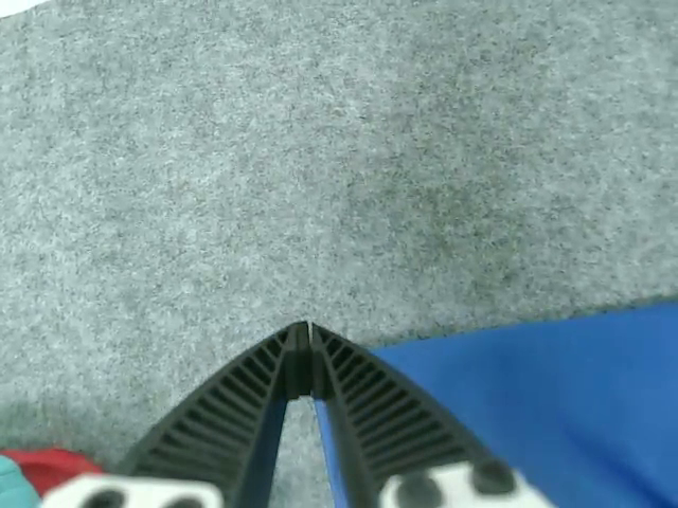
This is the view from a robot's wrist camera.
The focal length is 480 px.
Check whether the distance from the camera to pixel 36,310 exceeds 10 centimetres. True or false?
true
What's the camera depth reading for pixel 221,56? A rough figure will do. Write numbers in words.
twenty-five centimetres
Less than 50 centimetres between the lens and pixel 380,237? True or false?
true
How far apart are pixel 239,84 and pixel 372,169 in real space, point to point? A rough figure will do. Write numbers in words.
eight centimetres
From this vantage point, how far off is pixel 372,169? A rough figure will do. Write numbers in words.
twenty-three centimetres
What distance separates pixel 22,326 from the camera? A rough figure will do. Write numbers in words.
twenty-four centimetres
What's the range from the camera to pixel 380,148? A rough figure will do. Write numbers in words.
twenty-three centimetres
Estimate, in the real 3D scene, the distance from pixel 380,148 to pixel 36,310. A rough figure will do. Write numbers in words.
nineteen centimetres
